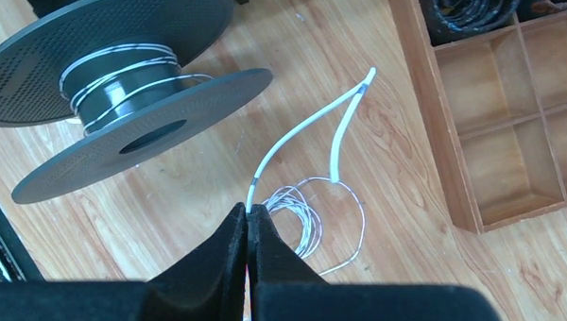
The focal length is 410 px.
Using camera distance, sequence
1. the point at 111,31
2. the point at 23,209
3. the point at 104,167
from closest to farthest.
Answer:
the point at 111,31
the point at 104,167
the point at 23,209

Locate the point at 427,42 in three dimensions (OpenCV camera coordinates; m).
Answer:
(0.129, -0.106, 0.370)

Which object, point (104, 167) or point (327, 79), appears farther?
point (327, 79)

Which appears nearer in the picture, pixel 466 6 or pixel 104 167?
pixel 104 167

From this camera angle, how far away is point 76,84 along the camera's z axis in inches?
9.64

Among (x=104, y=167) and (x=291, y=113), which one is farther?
(x=291, y=113)

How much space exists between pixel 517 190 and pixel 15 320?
47.4 cm

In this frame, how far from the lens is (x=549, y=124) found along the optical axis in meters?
0.43

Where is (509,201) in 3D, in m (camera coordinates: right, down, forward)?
(0.232, 0.042, 0.424)

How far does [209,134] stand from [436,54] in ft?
0.76

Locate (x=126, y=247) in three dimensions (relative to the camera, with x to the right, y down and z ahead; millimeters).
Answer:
(-157, 87, 398)

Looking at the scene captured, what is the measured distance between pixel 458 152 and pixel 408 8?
139mm

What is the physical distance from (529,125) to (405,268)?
0.18m

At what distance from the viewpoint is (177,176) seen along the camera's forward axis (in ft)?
1.32

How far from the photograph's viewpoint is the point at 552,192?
395mm

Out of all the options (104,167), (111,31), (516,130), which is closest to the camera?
(111,31)

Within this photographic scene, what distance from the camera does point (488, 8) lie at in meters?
0.39

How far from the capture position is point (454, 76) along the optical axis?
0.42 meters

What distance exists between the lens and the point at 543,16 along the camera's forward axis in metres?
0.38

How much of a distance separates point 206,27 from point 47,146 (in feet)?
0.73

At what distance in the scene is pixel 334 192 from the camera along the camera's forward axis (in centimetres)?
41.4

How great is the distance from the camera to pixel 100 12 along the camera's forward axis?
209 mm

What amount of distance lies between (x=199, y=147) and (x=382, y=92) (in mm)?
192
